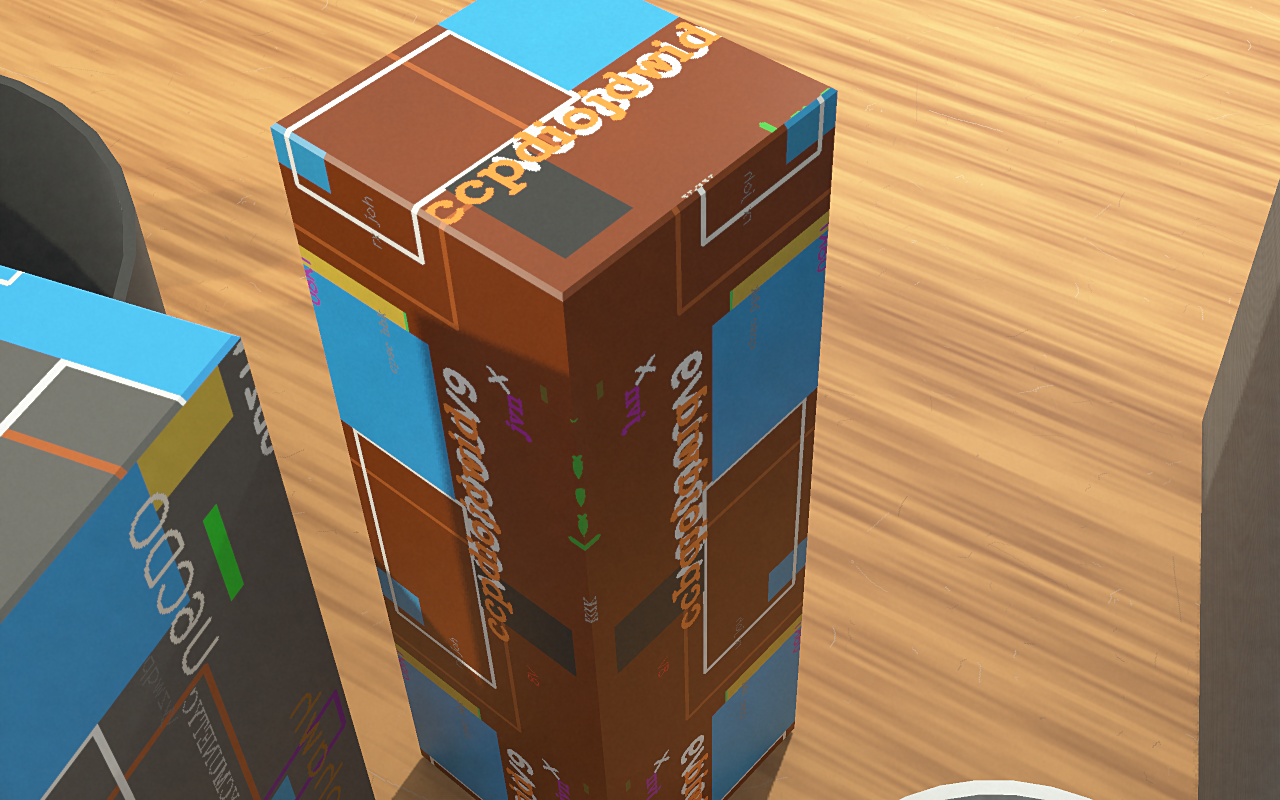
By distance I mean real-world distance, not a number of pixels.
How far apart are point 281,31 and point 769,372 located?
40.5 centimetres

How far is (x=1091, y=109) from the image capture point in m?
0.596

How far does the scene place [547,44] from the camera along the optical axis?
0.939ft

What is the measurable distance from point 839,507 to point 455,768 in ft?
0.448

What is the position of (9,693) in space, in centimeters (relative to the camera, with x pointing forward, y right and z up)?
(20.4, -7.9, -3.7)

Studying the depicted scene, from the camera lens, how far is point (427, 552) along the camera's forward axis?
335 mm

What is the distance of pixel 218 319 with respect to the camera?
1.748 feet

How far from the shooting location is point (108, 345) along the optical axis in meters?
0.231

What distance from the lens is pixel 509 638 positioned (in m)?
0.331

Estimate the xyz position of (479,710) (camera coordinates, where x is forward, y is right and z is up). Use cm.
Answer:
(36.8, -3.6, -7.0)

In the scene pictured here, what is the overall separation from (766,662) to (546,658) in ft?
0.244

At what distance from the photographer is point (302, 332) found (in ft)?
1.730

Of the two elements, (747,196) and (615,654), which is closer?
(747,196)

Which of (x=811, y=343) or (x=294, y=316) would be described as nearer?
(x=811, y=343)

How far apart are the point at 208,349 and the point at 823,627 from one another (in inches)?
9.77

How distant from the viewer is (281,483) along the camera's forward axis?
0.255 meters

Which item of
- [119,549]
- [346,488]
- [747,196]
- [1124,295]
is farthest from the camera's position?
[1124,295]
